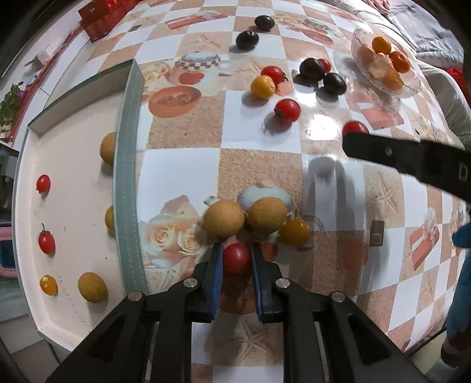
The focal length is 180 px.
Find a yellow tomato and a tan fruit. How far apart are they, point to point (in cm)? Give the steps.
Yellow tomato: at (262, 88), depth ~ 13.0 cm
Tan fruit: at (267, 214), depth ~ 11.2 cm
Offset across the image ~ 10.2 cm
Depth offset = 13.0 - 11.2 = 1.8 cm
Distance = sqrt(offset across the image**2 + depth offset**2) = sqrt(10.2**2 + 1.8**2) = 10.4 cm
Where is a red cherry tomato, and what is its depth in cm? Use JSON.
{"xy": [236, 257], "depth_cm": 11.1}
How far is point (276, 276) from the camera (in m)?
0.087
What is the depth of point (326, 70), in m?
0.144
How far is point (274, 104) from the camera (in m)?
0.146
